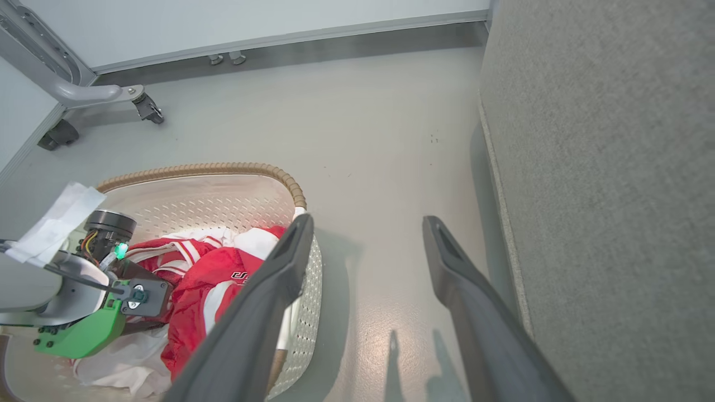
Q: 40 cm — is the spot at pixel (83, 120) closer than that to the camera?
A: no
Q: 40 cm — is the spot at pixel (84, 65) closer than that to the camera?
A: no
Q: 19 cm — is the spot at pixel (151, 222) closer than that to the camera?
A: no
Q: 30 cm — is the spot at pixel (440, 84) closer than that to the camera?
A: no
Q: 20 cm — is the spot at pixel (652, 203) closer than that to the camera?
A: yes
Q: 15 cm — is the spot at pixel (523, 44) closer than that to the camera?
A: no
